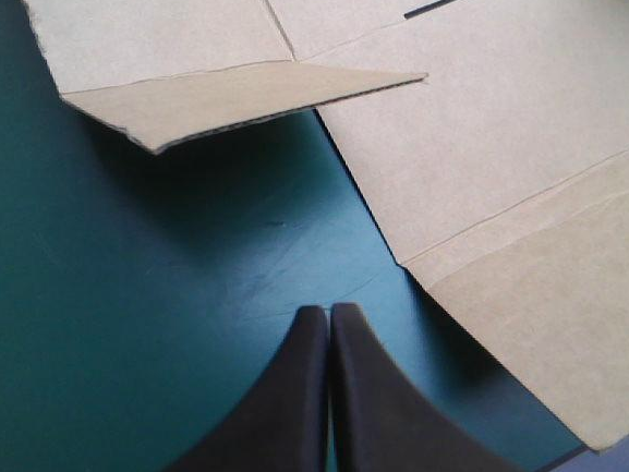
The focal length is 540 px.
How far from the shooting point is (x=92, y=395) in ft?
0.64

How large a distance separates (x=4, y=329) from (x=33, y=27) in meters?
0.12

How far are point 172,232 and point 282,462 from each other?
0.16 metres

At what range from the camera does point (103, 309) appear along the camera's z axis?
0.20 meters

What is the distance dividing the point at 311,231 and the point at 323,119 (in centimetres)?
5.0

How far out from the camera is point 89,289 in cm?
20.4

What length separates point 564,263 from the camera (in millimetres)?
224

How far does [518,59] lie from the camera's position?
244 mm

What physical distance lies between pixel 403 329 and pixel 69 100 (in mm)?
157

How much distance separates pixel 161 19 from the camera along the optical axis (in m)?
0.23

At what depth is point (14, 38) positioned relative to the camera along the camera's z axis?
0.22m

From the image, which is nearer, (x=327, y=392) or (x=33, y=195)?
(x=327, y=392)

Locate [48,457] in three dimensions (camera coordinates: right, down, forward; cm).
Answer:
(-9.0, 7.4, 19.0)

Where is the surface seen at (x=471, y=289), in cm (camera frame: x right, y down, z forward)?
(6.3, 2.1, 21.7)

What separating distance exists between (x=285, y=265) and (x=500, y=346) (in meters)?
0.09

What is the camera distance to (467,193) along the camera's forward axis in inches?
8.92

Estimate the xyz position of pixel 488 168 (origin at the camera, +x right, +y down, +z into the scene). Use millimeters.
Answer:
(75, -29, 230)

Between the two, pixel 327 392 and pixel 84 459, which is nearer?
pixel 327 392

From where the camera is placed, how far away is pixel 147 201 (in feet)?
0.70

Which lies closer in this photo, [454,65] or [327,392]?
[327,392]
